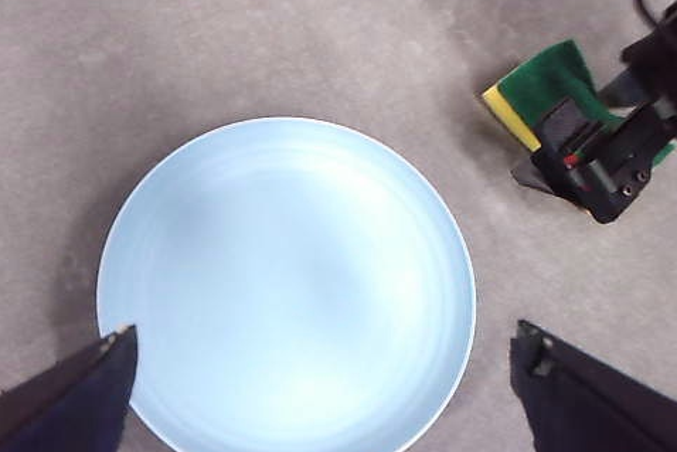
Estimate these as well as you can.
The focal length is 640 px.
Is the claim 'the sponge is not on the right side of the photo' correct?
no
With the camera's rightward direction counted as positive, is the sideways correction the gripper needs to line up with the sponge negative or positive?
positive
